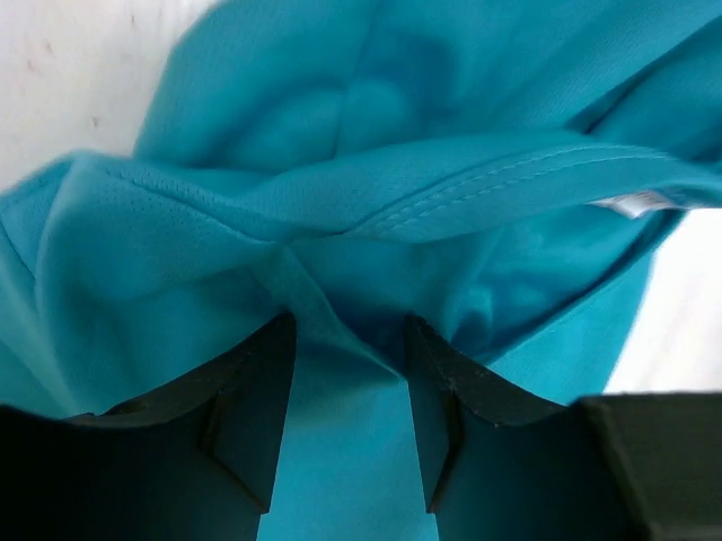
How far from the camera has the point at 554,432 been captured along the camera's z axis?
1.54 inches

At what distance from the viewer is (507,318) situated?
15.3cm

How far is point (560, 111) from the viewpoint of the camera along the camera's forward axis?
0.395ft

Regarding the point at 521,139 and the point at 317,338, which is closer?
the point at 521,139

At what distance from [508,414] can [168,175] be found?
9.6 cm

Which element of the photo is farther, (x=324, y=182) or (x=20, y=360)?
(x=20, y=360)

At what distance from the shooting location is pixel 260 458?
0.330 ft

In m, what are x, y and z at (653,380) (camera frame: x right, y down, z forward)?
(0.129, 0.046, 0.194)

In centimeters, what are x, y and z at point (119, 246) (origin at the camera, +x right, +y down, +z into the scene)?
(-6.6, -0.8, 11.9)

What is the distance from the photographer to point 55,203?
0.12 metres

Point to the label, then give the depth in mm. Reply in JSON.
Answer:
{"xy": [632, 203], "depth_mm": 130}

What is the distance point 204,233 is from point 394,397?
0.286 ft

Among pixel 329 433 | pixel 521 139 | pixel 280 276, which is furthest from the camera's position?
pixel 329 433

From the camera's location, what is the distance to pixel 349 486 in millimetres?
179

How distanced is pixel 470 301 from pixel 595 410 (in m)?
0.12

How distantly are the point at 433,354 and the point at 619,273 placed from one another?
3.34 inches

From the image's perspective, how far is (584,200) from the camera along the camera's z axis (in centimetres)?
10.5

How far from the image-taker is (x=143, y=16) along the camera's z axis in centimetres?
11.7

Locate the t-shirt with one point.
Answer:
[372,148]
